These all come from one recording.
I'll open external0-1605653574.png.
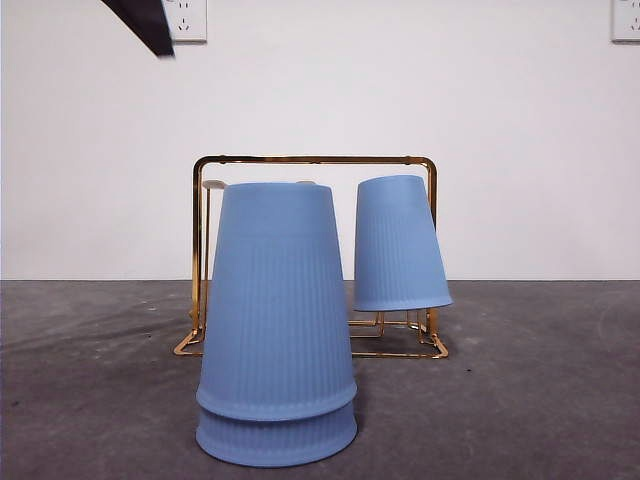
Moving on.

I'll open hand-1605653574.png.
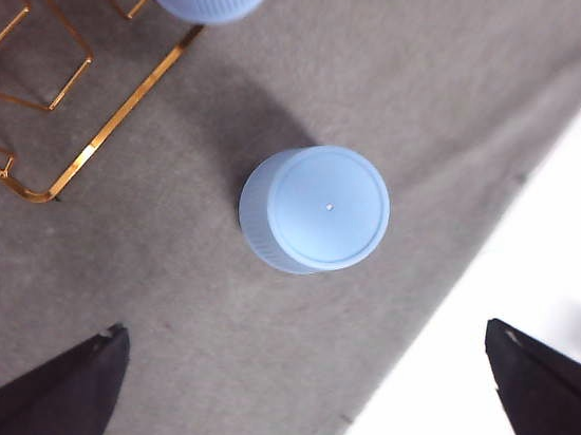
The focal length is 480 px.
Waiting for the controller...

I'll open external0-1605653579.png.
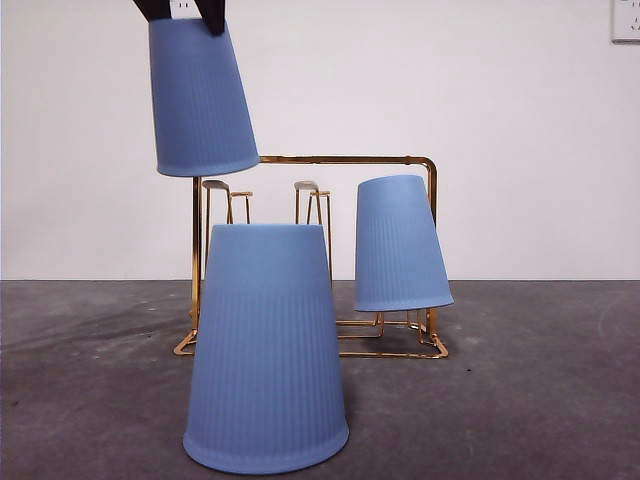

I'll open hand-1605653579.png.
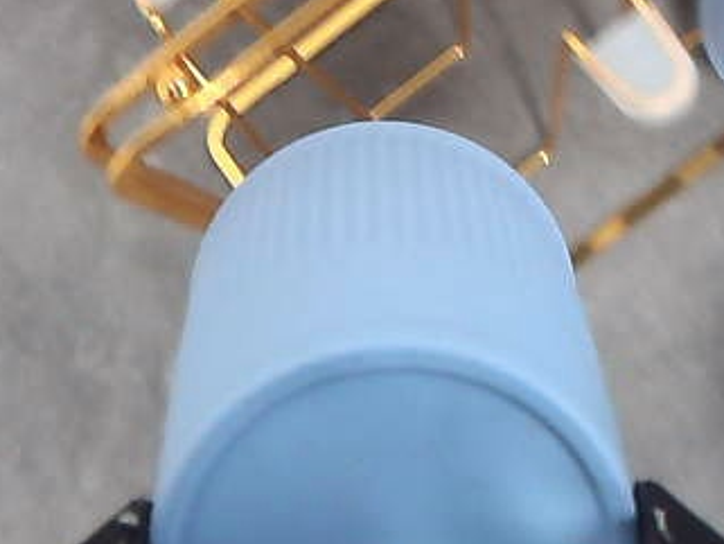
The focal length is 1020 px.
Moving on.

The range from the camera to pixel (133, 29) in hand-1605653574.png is 335 millimetres.
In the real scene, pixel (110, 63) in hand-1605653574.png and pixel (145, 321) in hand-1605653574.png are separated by 177 millimetres, point to point.
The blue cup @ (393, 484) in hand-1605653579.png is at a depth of 114 millimetres.
